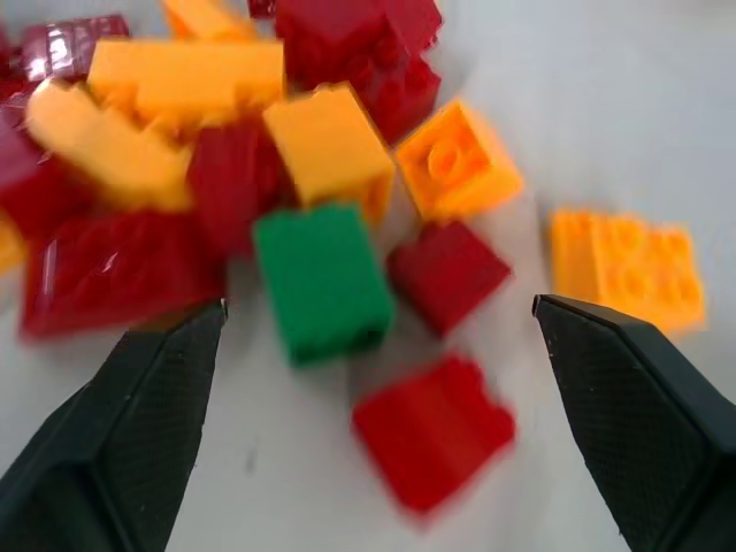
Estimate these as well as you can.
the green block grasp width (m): 0.030
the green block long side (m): 0.042
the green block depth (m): 0.123
